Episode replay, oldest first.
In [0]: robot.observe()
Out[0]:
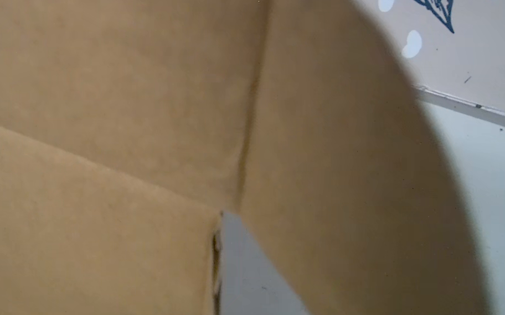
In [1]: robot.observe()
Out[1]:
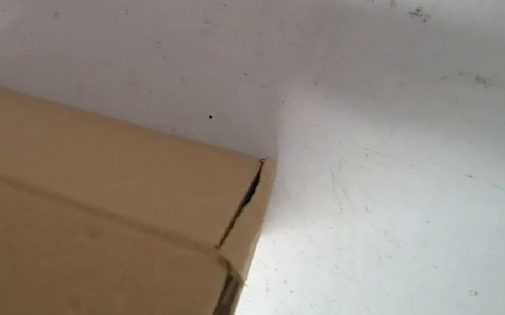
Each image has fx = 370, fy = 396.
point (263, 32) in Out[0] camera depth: 50 millimeters
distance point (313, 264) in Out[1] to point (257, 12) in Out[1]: 162 millimeters
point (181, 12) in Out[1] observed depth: 266 millimeters
